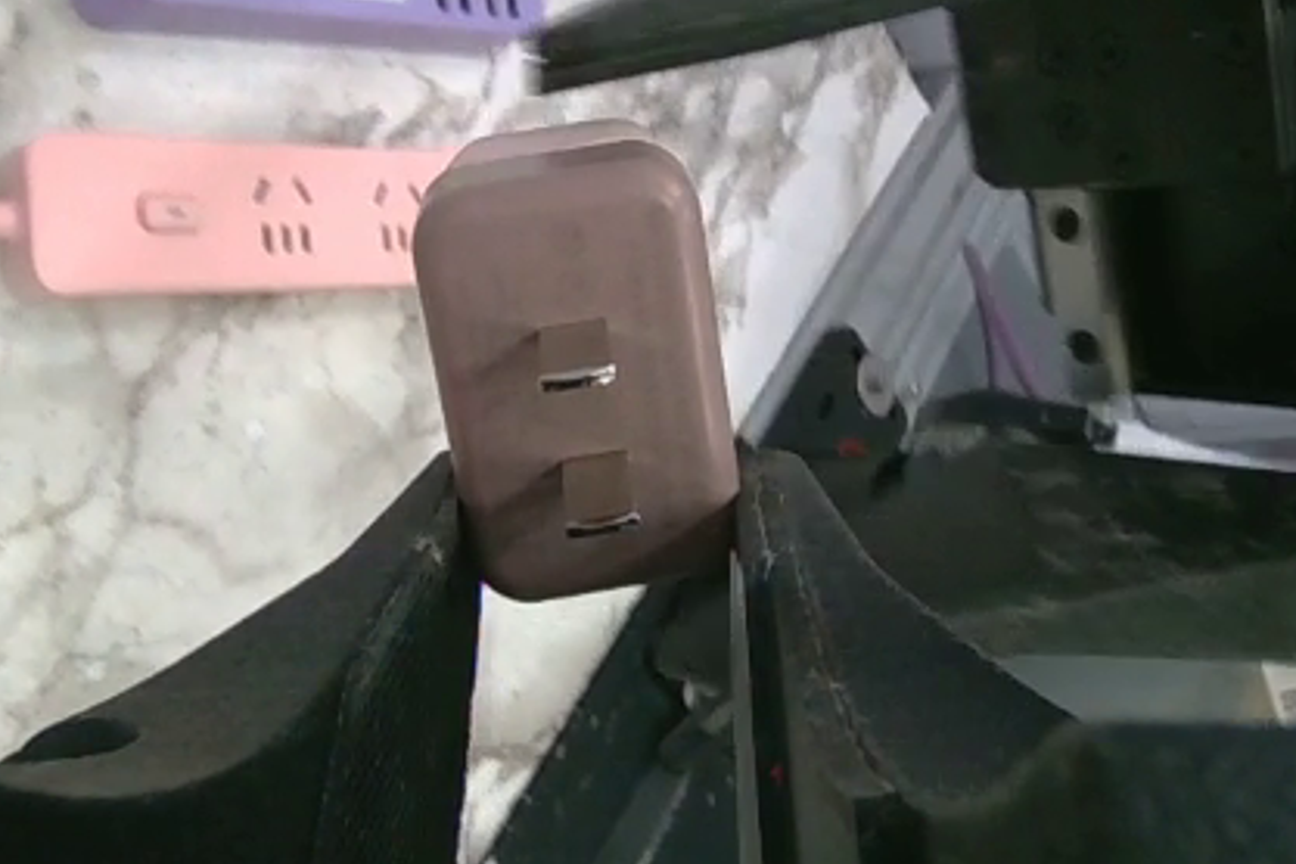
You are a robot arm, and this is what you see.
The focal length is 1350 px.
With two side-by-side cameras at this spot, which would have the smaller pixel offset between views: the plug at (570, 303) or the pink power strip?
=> the pink power strip
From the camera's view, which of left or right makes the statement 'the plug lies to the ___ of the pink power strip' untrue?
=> left
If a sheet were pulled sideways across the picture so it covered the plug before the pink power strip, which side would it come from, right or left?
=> right
